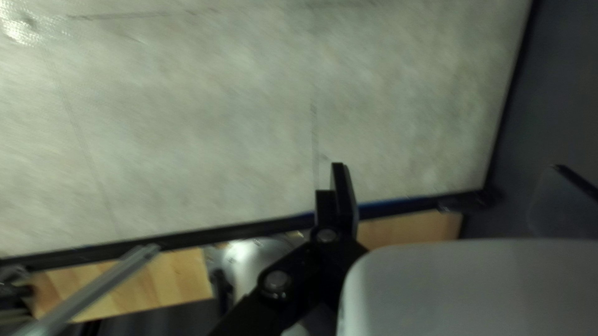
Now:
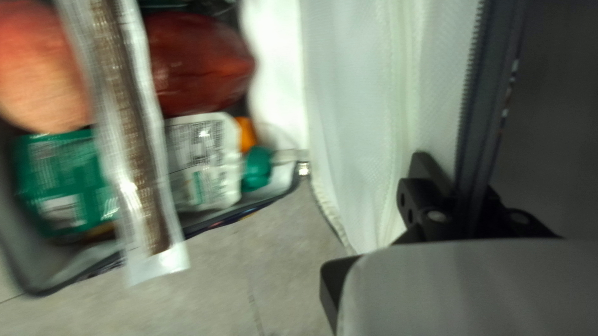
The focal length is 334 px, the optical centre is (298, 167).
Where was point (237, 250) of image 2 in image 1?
[312, 55]
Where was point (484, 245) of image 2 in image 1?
on the gripper
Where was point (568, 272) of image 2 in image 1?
on the gripper
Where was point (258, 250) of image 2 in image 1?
[329, 62]
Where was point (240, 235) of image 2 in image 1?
[317, 39]
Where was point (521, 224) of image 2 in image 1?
on the gripper
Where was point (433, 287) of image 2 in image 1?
on the gripper
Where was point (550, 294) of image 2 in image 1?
on the gripper
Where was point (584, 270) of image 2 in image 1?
on the gripper
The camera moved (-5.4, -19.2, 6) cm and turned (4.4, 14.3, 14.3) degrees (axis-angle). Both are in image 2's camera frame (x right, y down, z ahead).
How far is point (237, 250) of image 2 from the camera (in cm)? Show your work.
In image 1: (312, 55)
Lens distortion: small
Corrected for the turn = (312, 55) rotated by (-4.4, -14.3, -14.3) degrees = (204, 90)
Shift in y = 90 - 250 = -160 px
Pixels from centre = 90 - 167 = -77 px
Depth = (focal length · move down - pixels from centre · move ahead) / shift = (334 · (-19.2) - (-77) · 6) / (-160) = (-6412.8 - (-462)) / (-160) = -5950.8 / (-160) = 37.2 cm
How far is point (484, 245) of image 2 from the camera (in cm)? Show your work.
In image 1: it moves with the camera, so can't triangulate
Estimated depth ≈ 8.4 cm
